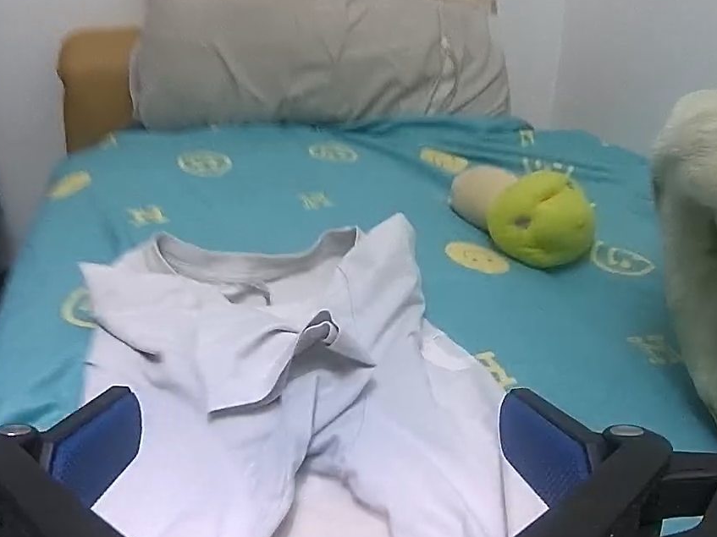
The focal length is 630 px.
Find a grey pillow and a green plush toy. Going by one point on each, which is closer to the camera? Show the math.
Grey pillow: at (238, 39), depth ≈ 101.9 cm
Green plush toy: at (538, 218), depth ≈ 65.5 cm
Depths: 65.5 < 101.9
Answer: green plush toy
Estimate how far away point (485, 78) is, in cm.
111.0
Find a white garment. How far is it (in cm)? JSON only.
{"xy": [256, 367], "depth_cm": 38.9}
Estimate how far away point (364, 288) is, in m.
0.48
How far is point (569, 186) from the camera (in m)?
0.69
